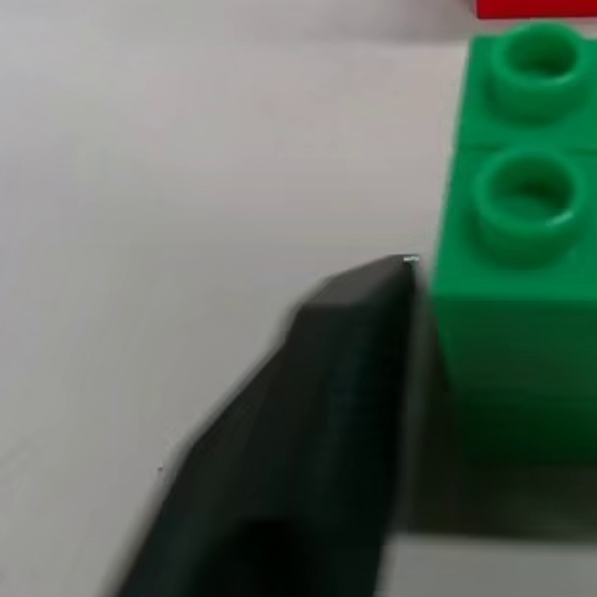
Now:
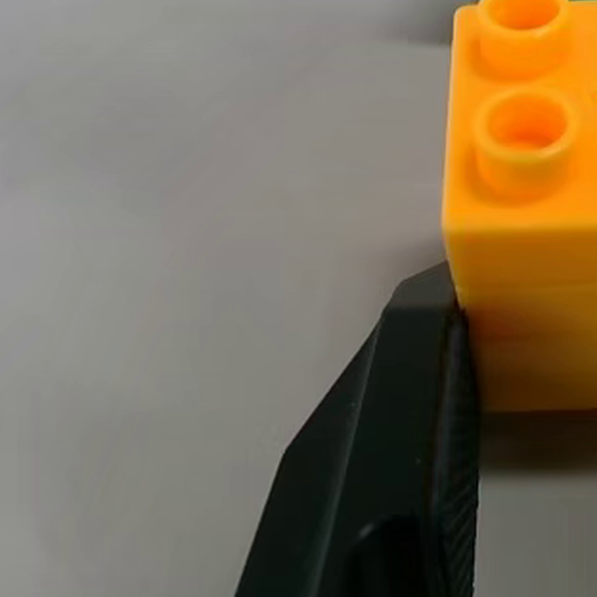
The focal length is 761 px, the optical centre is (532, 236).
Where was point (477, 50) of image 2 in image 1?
moved
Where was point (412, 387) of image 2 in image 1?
on the gripper
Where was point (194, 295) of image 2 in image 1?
out of view
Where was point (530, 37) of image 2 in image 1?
moved
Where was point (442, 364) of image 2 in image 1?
on the gripper
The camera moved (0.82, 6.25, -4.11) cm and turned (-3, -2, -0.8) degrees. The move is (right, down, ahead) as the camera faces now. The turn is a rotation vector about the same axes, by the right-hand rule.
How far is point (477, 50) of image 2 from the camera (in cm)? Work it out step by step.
Match in image 1: it moved, so can't triangulate
Depth ≈ 8.4 cm
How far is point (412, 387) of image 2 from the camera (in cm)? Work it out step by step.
Match in image 1: it moves with the camera, so can't triangulate
Depth ≈ 6.9 cm
